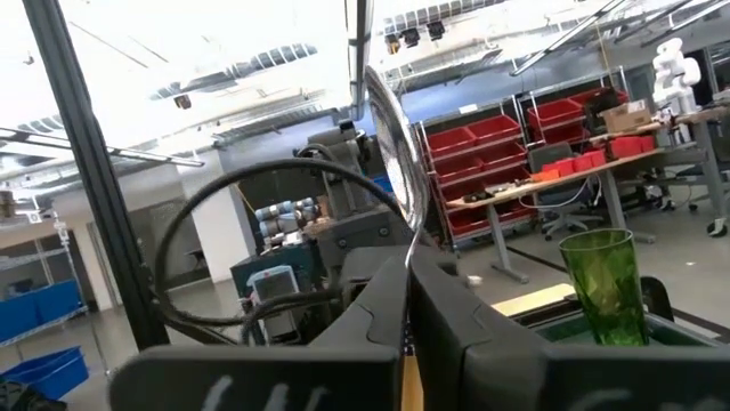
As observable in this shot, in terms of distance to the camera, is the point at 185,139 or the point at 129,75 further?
the point at 185,139

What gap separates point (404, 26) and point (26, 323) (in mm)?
4365

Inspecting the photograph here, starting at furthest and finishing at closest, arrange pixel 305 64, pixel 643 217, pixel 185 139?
pixel 185 139, pixel 305 64, pixel 643 217

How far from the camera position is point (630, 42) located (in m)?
4.80

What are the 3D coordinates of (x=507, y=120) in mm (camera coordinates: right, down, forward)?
(1438, -883, 3782)

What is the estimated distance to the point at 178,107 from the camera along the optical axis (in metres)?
4.38

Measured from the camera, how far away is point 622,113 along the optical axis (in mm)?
3217

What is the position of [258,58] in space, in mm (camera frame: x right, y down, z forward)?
(-1171, -1590, 3961)

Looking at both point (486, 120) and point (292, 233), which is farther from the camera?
point (486, 120)

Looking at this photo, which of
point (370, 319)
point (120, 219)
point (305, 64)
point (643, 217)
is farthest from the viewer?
point (305, 64)

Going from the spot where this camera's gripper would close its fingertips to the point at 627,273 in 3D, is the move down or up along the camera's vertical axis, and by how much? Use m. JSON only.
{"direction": "down", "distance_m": 0.064}

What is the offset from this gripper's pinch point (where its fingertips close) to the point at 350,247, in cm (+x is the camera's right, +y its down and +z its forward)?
(-2.1, 0.8, 12.9)

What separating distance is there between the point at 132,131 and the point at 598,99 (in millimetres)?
5219

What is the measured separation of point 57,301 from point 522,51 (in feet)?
18.37

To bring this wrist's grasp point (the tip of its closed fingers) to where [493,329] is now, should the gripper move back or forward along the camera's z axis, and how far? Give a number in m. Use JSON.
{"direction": "back", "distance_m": 0.046}

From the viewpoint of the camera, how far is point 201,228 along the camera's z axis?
4953mm

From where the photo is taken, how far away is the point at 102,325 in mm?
4223

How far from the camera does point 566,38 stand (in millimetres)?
4512

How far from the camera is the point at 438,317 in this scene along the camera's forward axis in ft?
0.23

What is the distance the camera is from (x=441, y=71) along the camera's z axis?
4747 millimetres

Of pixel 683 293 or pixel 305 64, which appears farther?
pixel 305 64

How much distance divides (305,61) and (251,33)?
737 mm

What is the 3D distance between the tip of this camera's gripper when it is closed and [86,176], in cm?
59.1

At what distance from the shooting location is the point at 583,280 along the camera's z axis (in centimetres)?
47.5

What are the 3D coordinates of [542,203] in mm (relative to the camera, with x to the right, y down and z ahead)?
(1720, -26, 3609)

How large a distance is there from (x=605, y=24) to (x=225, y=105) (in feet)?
16.16

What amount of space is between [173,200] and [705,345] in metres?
5.35
